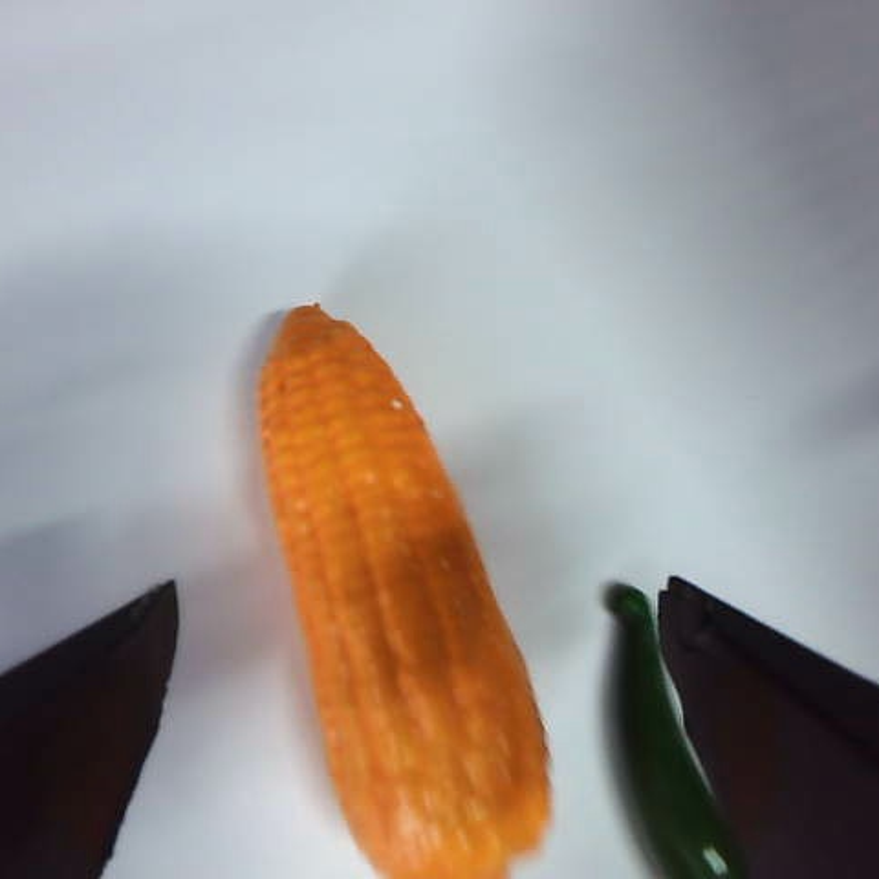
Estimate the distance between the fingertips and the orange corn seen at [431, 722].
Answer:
That's about 5.1 cm.
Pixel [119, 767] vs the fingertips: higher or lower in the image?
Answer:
In the image, pixel [119, 767] appears lower than the fingertips.
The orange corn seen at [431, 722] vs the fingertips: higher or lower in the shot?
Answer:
The orange corn seen at [431, 722] is lower in the shot.
